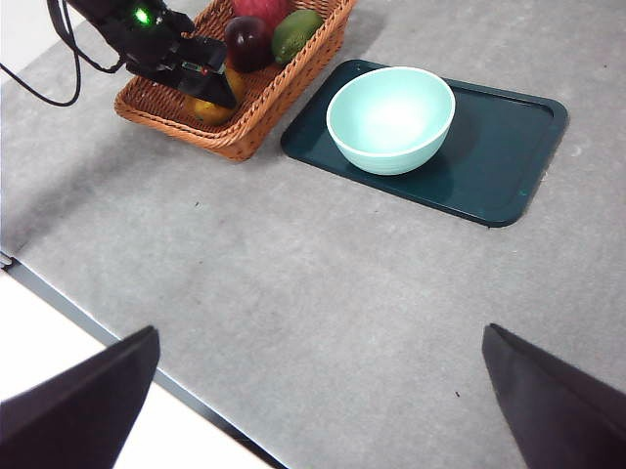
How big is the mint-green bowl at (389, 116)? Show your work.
Physical size ≈ 11.8 cm
Edge pixels: (338, 147), (450, 91)
Size in pixels = √((450 − 338)² + (147 − 91)²) = 125 px
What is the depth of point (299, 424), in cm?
33.6
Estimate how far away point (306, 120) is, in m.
0.512
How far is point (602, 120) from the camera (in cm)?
43.1
